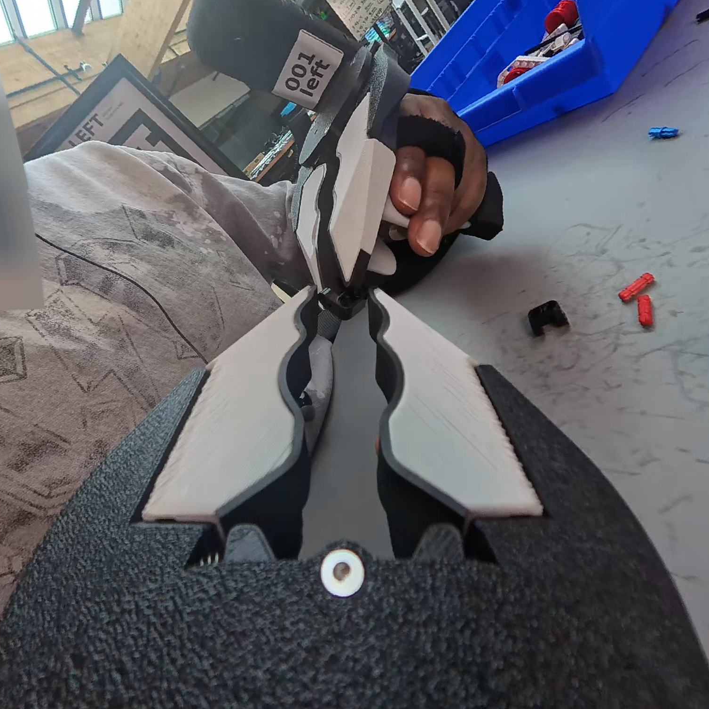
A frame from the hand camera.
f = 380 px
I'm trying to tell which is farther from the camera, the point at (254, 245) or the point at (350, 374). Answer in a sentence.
Looking at the point at (254, 245) and the point at (350, 374), the one further back is the point at (254, 245).

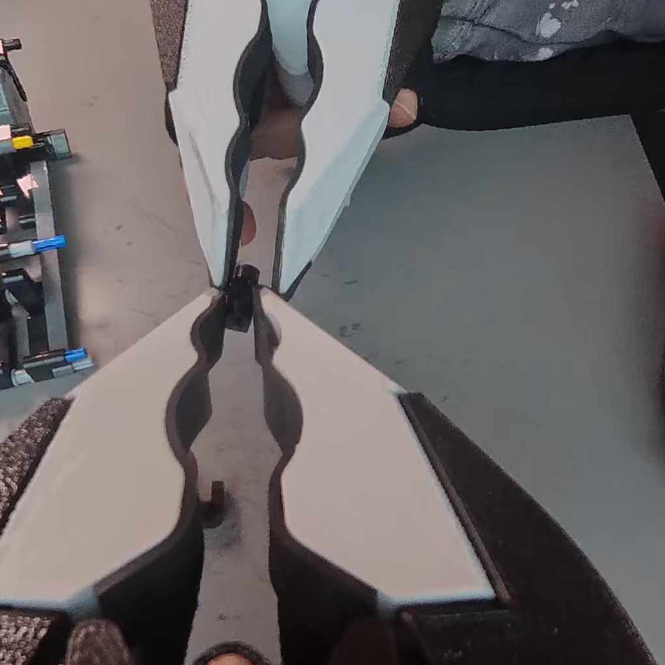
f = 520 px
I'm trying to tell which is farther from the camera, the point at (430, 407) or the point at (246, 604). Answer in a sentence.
Looking at the point at (430, 407) and the point at (246, 604), the one further back is the point at (246, 604).

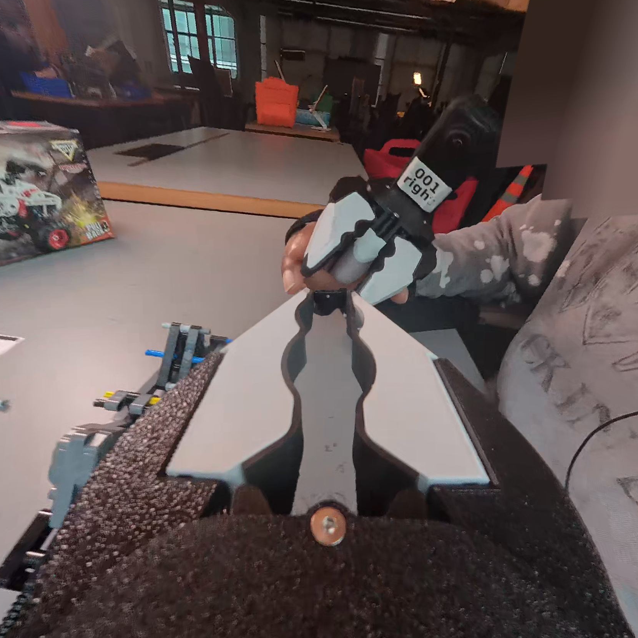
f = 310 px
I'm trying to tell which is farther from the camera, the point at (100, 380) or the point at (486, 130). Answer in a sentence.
Looking at the point at (100, 380) and the point at (486, 130), the one further back is the point at (100, 380).

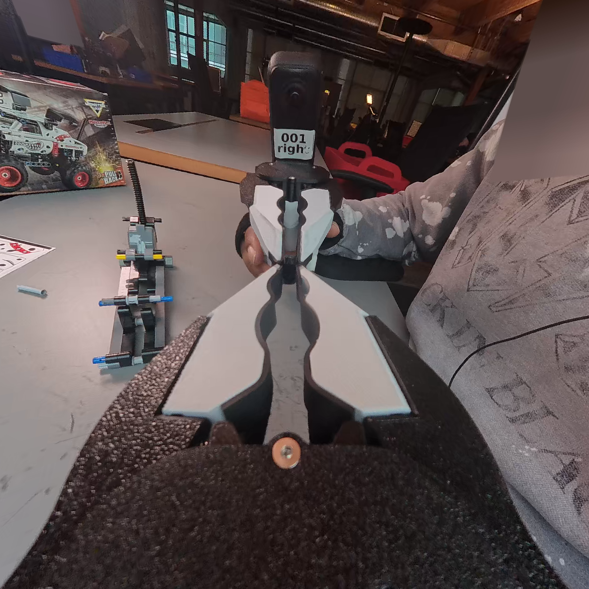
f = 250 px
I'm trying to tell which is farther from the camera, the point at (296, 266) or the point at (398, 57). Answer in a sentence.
Looking at the point at (296, 266) and the point at (398, 57), the one further back is the point at (398, 57).

